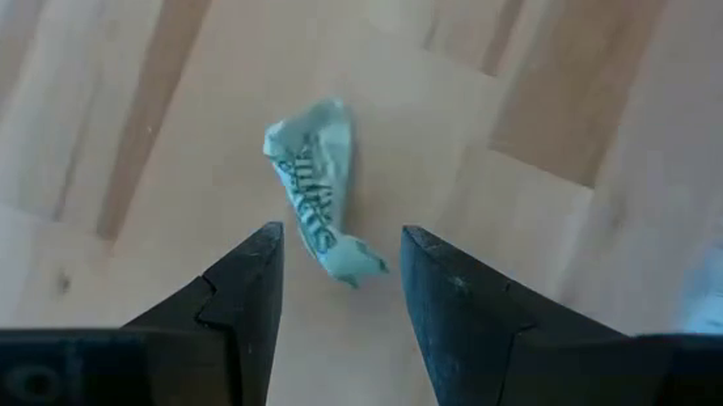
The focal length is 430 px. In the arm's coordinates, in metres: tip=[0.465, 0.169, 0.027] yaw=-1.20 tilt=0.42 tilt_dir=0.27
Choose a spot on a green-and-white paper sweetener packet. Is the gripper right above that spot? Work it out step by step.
Green-and-white paper sweetener packet: at (308, 146)
Going straight down, the gripper lands at: (347, 248)
Error right in the picture: about -0.010 m
Error up in the picture: about 0.029 m
Picture right, in the arm's axes = (cos(yaw), sin(yaw)) = (cos(-1.20), sin(-1.20)) = (0.362, -0.932)
Picture up, in the arm's axes = (-sin(yaw), cos(yaw)) = (0.932, 0.362)
Move = error right * picture right + error up * picture up = -0.010 * (0.362, -0.932) + 0.029 * (0.932, 0.362) = (0.023, 0.020) m
Goal = tip + move = (0.465, 0.169) + (0.023, 0.020) = (0.488, 0.189) m
Distance to move = sqrt(0.023^2 + 0.020^2) = 0.030 m
Lined up (within 0.02 m)? 0.030 >= 0.02, so no
